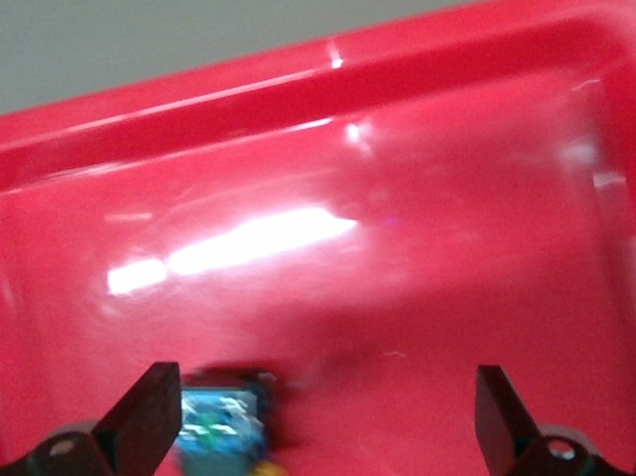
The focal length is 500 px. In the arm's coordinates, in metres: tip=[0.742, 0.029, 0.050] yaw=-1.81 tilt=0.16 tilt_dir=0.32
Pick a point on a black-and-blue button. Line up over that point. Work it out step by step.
Black-and-blue button: pixel (219, 432)
Where the gripper would land: (347, 355)
Gap right in the image ≈ -0.047 m
Gap up in the image ≈ -0.023 m
Image right, in the arm's axes = (cos(yaw), sin(yaw)) = (cos(-1.81), sin(-1.81)) = (-0.237, -0.972)
Image up, in the arm's axes = (-sin(yaw), cos(yaw)) = (0.972, -0.237)
Move = gap right * image right + gap up * image up = -0.047 * (-0.237, -0.972) + (-0.023) * (0.972, -0.237) = (-0.011, 0.051) m
New position = tip + move = (0.742, 0.029) + (-0.011, 0.051) = (0.731, 0.080) m
Length of the move = sqrt((-0.011)^2 + 0.051^2) = 0.052 m
Lined up before moving (within 0.02 m)? 0.052 >= 0.02, so no
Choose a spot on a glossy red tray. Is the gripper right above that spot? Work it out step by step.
Glossy red tray: pixel (459, 214)
Where the gripper would land: (347, 355)
Gap right in the image ≈ 0.048 m
Gap up in the image ≈ 0.059 m
Image right, in the arm's axes = (cos(yaw), sin(yaw)) = (cos(-1.81), sin(-1.81)) = (-0.237, -0.972)
Image up, in the arm's axes = (-sin(yaw), cos(yaw)) = (0.972, -0.237)
Move = gap right * image right + gap up * image up = 0.048 * (-0.237, -0.972) + 0.059 * (0.972, -0.237) = (0.046, -0.061) m
New position = tip + move = (0.742, 0.029) + (0.046, -0.061) = (0.788, -0.032) m
Length of the move = sqrt(0.046^2 + (-0.061)^2) = 0.076 m
Lined up (within 0.02 m)? 0.076 >= 0.02, so no
